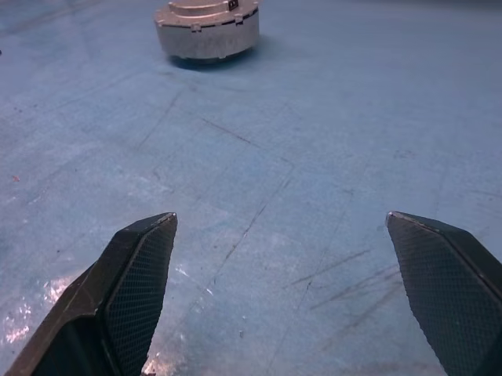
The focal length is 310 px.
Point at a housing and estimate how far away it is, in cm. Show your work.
Pixel: (206, 30)
Opposite edges: (156, 29), (259, 29)
Apparent span = 259 - 156 = 103 px
True span ≈ 9.3 cm
Depth = focal length · true span / apparent span = 310 · 9.3 / 103 = 28.0 cm
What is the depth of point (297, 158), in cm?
18.9
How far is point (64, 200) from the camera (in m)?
0.172
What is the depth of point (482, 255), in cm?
6.8
